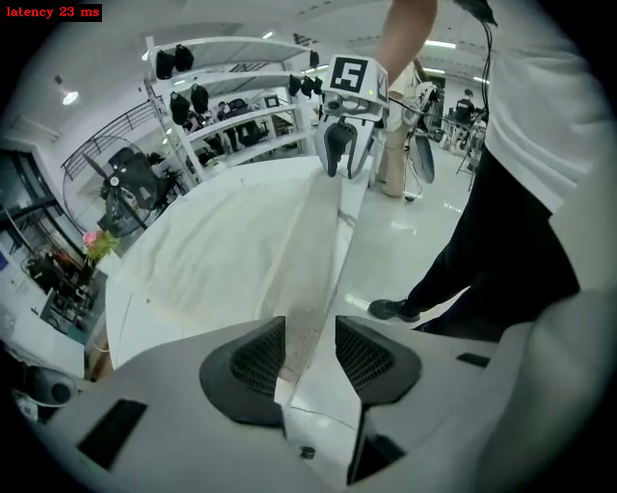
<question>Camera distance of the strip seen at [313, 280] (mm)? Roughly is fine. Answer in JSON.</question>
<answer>{"answer_mm": 124}</answer>
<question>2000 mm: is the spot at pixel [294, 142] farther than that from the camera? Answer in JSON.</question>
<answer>{"answer": true}</answer>
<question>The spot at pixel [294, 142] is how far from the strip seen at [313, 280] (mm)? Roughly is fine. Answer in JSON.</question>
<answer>{"answer_mm": 3035}</answer>
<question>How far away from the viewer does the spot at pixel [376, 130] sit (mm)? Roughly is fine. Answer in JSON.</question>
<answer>{"answer_mm": 204}</answer>
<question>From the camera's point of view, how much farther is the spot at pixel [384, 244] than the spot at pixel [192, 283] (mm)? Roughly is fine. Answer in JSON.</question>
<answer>{"answer_mm": 923}</answer>
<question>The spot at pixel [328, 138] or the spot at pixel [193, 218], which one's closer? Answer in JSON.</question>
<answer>{"answer": "spot at pixel [328, 138]"}</answer>
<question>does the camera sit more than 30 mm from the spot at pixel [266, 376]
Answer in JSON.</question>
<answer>{"answer": true}</answer>
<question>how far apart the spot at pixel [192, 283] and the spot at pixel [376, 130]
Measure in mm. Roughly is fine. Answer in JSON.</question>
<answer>{"answer_mm": 383}</answer>
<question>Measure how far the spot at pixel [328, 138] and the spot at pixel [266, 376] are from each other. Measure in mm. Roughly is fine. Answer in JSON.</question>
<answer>{"answer_mm": 316}</answer>
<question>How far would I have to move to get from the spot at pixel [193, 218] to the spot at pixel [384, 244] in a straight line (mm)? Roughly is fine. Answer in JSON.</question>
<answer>{"answer_mm": 1185}</answer>
